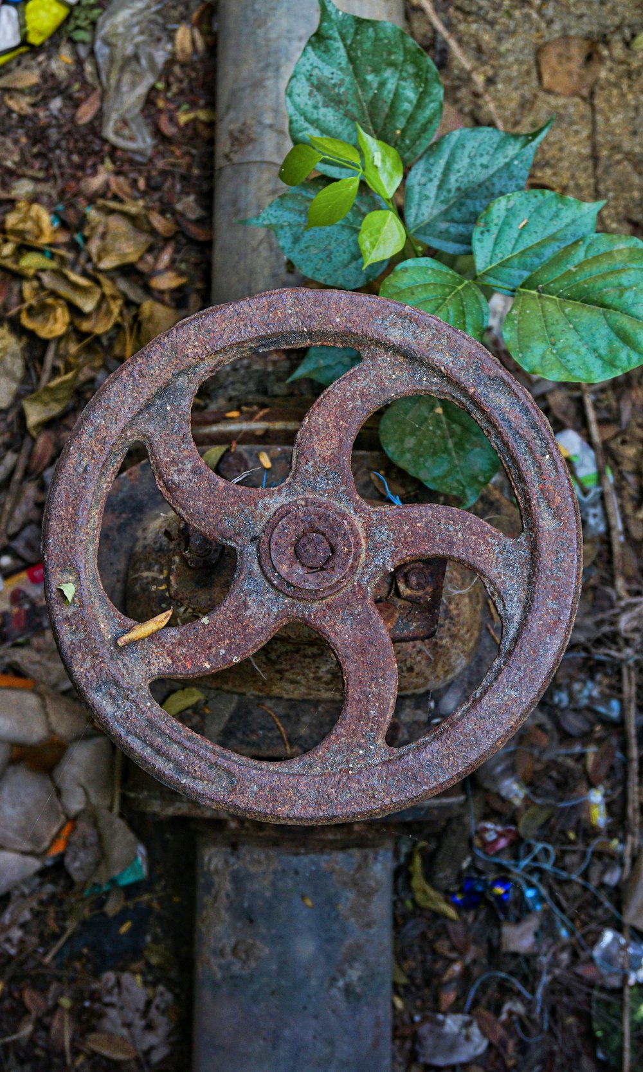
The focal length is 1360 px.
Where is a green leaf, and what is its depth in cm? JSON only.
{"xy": [465, 182], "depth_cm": 72.2}
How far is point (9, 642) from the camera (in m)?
0.888
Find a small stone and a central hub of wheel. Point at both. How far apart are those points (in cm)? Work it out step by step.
Small stone: pixel (85, 775), depth ≈ 86.3 cm
Central hub of wheel: pixel (310, 549), depth ≈ 59.3 cm
Gap across the image ≈ 20.7 cm
Depth gap = 86.3 - 59.3 = 27.0 cm
Distance = √(gap across the image² + depth gap²) = √(20.7² + 27.0²) = 34.0 cm
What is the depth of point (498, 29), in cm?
95.3
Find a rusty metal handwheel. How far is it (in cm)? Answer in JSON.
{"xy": [314, 555], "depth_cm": 59.3}
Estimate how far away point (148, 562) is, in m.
0.705
